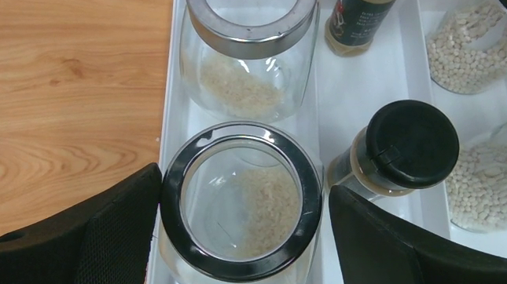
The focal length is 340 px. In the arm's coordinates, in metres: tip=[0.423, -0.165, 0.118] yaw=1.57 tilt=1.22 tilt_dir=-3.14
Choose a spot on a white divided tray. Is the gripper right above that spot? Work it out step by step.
White divided tray: pixel (356, 84)
Where the gripper would land: (246, 190)
Offset right in the picture ≈ 0.084 m
Offset up in the picture ≈ 0.108 m
Picture right, in the arm's axes = (cos(yaw), sin(yaw)) = (cos(1.57), sin(1.57)) = (0.001, 1.000)
Picture up, in the arm's axes = (-sin(yaw), cos(yaw)) = (-1.000, 0.001)
Move = offset right × picture right + offset up × picture up = 0.084 × (0.001, 1.000) + 0.108 × (-1.000, 0.001) = (-0.108, 0.084) m
New position = tip + move = (0.423, -0.165) + (-0.108, 0.084) = (0.315, -0.081) m
Length of the move = √((-0.108)² + 0.084²) = 0.137 m
Lined up (within 0.02 m)? 0.137 ≥ 0.02, so no
